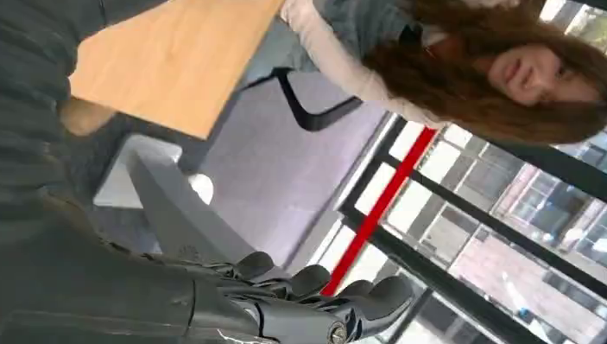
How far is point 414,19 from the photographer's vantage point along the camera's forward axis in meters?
0.820

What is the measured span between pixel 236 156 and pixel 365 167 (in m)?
1.915

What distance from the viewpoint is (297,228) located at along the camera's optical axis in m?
3.380

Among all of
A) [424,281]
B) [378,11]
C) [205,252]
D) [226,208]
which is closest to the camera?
[378,11]

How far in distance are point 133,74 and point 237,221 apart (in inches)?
82.20

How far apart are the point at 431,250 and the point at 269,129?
6.458ft

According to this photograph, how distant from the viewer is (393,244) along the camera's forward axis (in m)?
3.456

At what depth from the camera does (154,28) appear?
1.566 feet

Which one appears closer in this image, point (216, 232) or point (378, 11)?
point (378, 11)

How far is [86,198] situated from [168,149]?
0.395m

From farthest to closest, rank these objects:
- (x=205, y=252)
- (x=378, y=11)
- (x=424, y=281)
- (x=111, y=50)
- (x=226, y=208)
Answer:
1. (x=424, y=281)
2. (x=226, y=208)
3. (x=205, y=252)
4. (x=378, y=11)
5. (x=111, y=50)

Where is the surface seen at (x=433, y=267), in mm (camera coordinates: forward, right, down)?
(3220, 1131, 831)

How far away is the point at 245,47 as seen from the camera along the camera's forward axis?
622 mm

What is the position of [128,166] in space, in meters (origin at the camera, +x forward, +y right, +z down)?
(1.525, -0.721, -0.022)

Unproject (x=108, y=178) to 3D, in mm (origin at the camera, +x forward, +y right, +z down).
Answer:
(1471, -777, 26)

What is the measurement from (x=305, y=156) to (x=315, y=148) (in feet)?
0.397

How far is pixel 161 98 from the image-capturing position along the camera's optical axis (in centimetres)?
54.1

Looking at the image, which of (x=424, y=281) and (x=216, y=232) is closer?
(x=216, y=232)

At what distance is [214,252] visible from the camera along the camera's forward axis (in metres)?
1.234

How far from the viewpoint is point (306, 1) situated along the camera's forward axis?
0.742m

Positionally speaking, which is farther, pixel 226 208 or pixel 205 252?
pixel 226 208

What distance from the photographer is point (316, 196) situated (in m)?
3.338

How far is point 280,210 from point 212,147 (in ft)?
3.601
